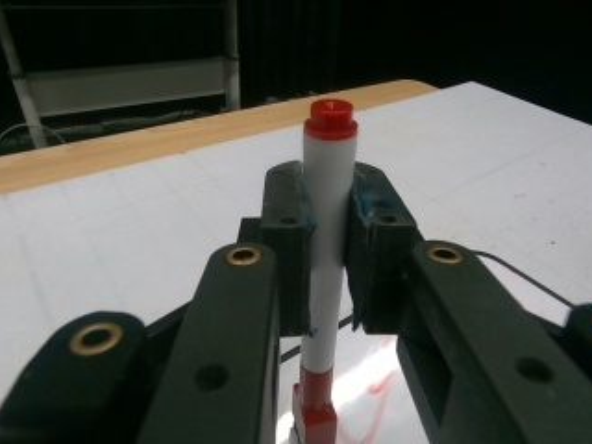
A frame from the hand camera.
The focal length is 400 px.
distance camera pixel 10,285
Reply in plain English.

It's roughly 19.8 centimeters from the lens.

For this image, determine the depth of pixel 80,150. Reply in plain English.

Somewhere near 35.0 centimeters.

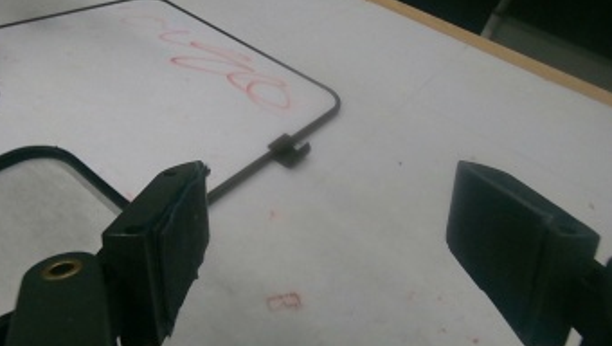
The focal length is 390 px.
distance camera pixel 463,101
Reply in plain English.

It's roughly 31.0 centimeters from the lens.

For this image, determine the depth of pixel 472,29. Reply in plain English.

Somewhere near 158.3 centimeters.

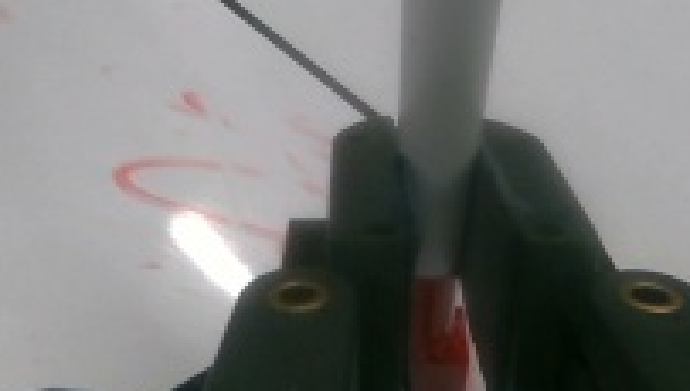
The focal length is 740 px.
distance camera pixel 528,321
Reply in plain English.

It's roughly 7.6 centimeters from the lens.

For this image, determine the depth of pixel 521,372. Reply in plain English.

Somewhere near 7.8 centimeters.

